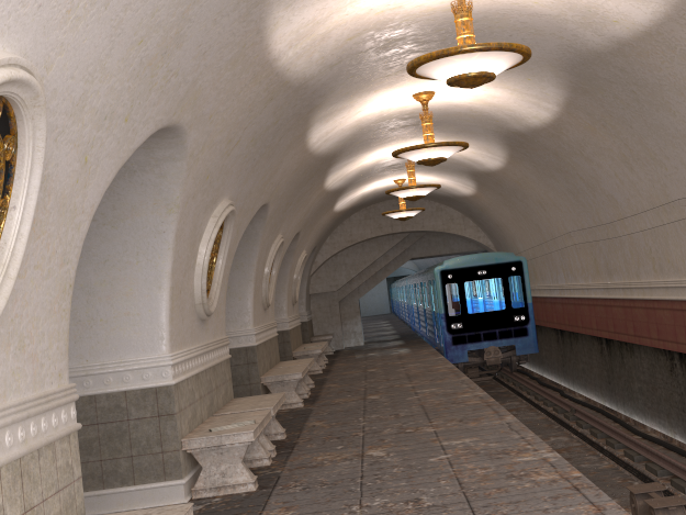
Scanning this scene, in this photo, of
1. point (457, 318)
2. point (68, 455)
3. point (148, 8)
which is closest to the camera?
point (148, 8)

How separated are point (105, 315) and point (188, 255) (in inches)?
38.1

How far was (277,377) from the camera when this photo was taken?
14357 millimetres

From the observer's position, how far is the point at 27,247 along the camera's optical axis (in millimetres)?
4835

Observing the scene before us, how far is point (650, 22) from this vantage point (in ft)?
26.4

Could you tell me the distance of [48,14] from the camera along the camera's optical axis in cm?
413

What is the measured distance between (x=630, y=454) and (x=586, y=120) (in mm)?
4353

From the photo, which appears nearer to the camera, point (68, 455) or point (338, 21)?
point (68, 455)

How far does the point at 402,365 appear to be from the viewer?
19.8 m

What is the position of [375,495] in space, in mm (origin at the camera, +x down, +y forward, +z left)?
(1807, 7471, -256)

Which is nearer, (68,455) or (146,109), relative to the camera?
(68,455)

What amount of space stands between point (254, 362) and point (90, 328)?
608 cm

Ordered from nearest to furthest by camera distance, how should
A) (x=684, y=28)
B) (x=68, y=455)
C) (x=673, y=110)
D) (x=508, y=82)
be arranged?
(x=68, y=455) → (x=684, y=28) → (x=673, y=110) → (x=508, y=82)

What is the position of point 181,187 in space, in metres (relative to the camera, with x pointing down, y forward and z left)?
(-0.56, 7.87, 1.28)

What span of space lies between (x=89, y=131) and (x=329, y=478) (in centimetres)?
429

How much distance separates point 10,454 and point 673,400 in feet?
34.5

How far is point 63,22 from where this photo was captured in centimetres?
429

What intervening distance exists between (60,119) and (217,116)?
303cm

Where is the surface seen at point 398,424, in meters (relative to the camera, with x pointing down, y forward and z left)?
(1.91, 11.20, -0.65)

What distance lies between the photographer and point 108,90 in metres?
5.24

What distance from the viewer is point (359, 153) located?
1612cm

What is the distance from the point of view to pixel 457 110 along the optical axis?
1378 cm

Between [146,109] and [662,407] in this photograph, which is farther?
[662,407]
